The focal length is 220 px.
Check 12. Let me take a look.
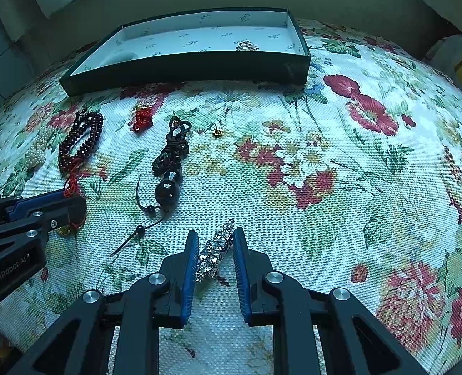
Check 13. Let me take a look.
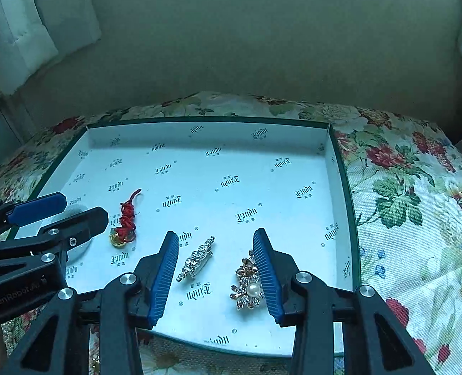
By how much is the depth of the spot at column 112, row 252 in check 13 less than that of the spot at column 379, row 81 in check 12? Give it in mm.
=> 42
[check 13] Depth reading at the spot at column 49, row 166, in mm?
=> 293
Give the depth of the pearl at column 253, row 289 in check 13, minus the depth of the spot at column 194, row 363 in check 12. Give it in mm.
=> 39
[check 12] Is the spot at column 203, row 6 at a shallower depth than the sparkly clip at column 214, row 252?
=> No.
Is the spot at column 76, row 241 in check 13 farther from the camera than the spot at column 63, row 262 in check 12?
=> No.
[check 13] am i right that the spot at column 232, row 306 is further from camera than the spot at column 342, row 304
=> Yes.
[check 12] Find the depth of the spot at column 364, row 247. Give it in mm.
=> 120
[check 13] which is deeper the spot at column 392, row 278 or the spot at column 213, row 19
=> spot at column 213, row 19
